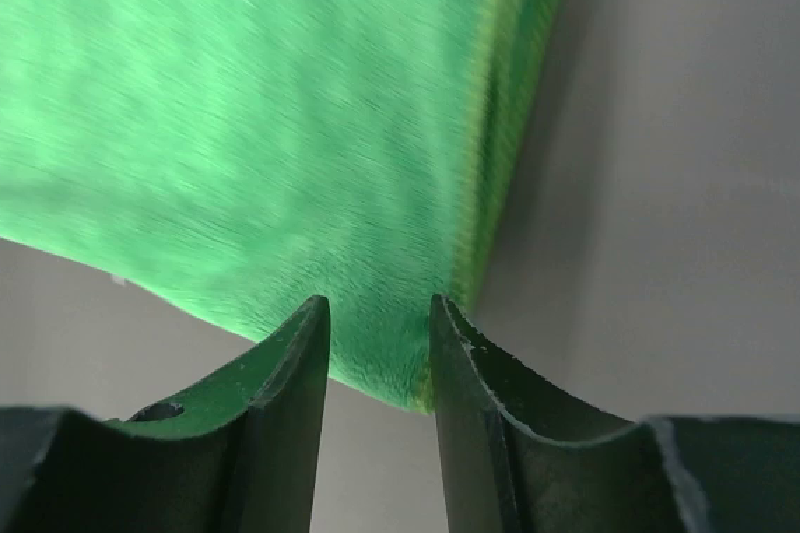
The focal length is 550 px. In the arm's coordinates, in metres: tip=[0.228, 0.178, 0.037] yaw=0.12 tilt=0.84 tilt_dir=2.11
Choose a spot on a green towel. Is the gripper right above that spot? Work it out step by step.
Green towel: pixel (225, 102)
Going straight down, the gripper lands at: (396, 297)
Gap right in the image ≈ -0.056 m
Gap up in the image ≈ 0.057 m
Image right, in the arm's axes = (cos(yaw), sin(yaw)) = (cos(0.12), sin(0.12)) = (0.993, 0.120)
Image up, in the arm's axes = (-sin(yaw), cos(yaw)) = (-0.120, 0.993)
Move = gap right × image right + gap up × image up = -0.056 × (0.993, 0.120) + 0.057 × (-0.120, 0.993) = (-0.062, 0.050) m
Goal = tip + move = (0.228, 0.178) + (-0.062, 0.050) = (0.166, 0.228) m
Distance to move = √((-0.062)² + 0.050²) = 0.080 m
Lined up (within 0.02 m)? 0.080 ≥ 0.02, so no
